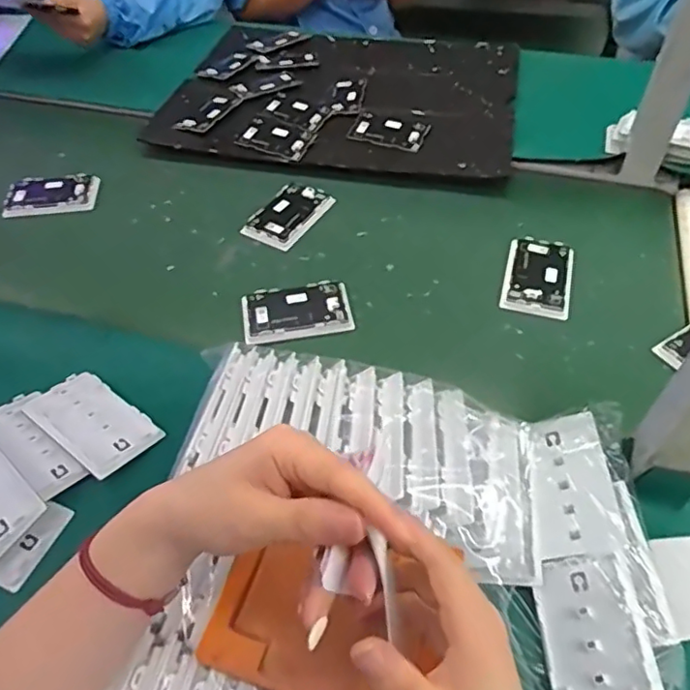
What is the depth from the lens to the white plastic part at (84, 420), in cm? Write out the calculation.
Edges: (54, 385), (134, 458)
Physical span parallel to the image plane ≈ 8.9 cm
Span in the image = √((134 − 54)² + (458 − 385)²) = 108 px
Focal length ≈ 590 px
Distance from the camera = focal length × physical span / span in the image = 590 × 8.9 / 108 = 48.6 cm
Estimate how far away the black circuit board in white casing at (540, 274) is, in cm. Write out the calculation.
Edges: (545, 241), (530, 314)
Physical span parallel to the image plane ≈ 8.0 cm
Span in the image = √((545 − 530)² + (314 − 241)²) = 75 px
Distance from the camera = focal length × physical span / span in the image = 590 × 8.0 / 75 = 62.9 cm
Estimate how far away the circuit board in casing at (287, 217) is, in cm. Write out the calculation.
Edges: (240, 231), (335, 199)
Physical span parallel to the image plane ≈ 11.9 cm
Span in the image = √((335 − 240)² + (231 − 199)²) = 100 px
Distance from the camera = focal length × physical span / span in the image = 590 × 11.9 / 100 = 70.2 cm
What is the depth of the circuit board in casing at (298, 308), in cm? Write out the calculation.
Edges: (242, 320), (349, 304)
Physical span parallel to the image plane ≈ 11.0 cm
Span in the image = √((349 − 242)² + (320 − 304)²) = 108 px
Distance from the camera = focal length × physical span / span in the image = 590 × 11.0 / 108 = 60.1 cm
